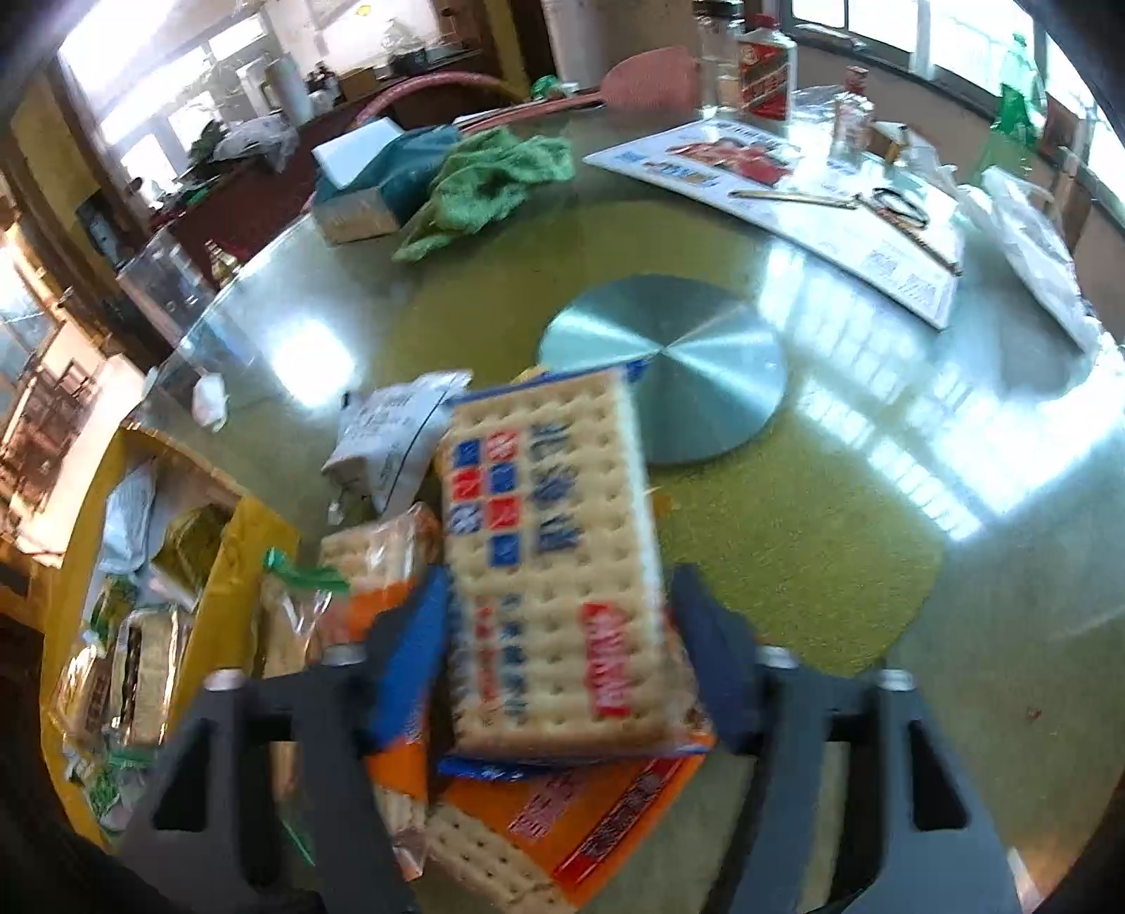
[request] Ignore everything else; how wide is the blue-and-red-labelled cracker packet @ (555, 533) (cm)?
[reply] 5
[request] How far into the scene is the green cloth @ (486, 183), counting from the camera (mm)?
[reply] 263
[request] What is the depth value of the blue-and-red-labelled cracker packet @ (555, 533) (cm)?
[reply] 11
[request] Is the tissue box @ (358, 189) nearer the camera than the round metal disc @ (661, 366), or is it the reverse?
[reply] round metal disc
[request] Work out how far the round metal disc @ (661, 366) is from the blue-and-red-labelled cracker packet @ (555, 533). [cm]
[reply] 11
